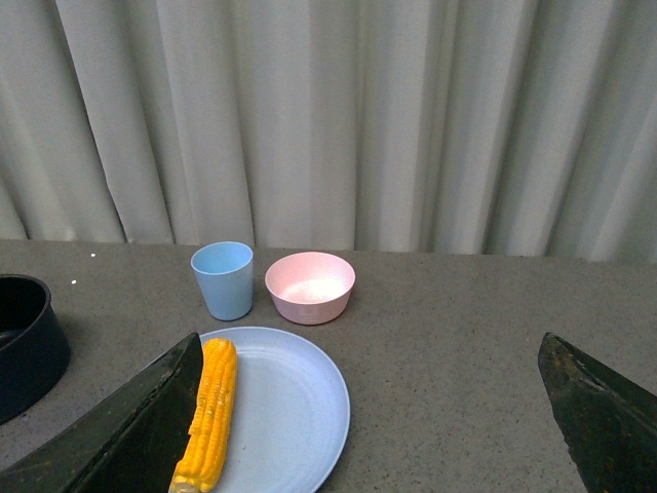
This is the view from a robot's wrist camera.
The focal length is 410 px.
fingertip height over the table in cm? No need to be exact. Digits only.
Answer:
28
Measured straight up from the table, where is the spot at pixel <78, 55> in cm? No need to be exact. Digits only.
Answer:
31
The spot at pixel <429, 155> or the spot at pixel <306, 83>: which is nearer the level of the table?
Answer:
spot at pixel <429, 155>
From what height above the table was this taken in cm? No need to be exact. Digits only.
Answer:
35
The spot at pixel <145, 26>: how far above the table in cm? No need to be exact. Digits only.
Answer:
34
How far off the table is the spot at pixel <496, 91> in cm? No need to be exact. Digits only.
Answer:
25
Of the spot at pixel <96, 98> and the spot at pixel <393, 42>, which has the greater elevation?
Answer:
spot at pixel <393, 42>
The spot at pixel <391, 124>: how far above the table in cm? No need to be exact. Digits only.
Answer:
21
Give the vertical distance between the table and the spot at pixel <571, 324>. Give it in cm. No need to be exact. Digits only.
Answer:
0
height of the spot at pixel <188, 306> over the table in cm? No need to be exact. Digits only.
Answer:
0
